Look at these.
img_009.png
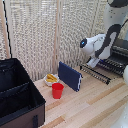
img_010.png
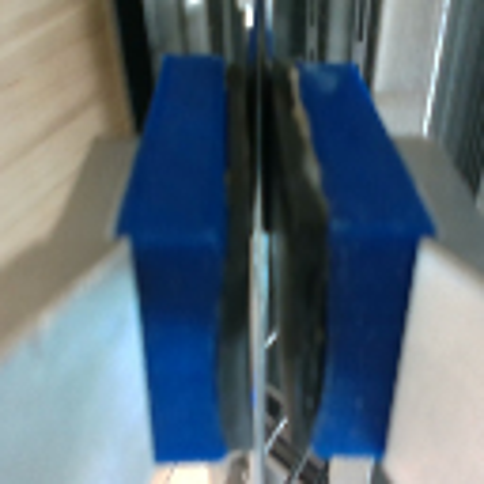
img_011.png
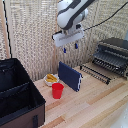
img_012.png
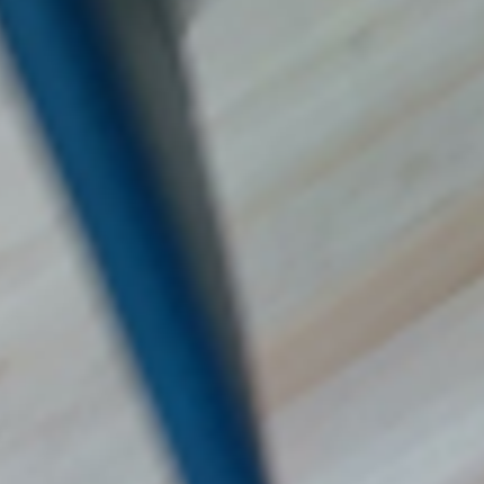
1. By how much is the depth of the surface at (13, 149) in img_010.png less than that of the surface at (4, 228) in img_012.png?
0.240 m
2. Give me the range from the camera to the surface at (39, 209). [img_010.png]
0.154 m
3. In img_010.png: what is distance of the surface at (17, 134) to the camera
0.141 m
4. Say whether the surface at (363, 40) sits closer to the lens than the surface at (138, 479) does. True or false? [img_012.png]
True
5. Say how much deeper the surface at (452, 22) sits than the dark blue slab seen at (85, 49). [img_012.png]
0.185 m
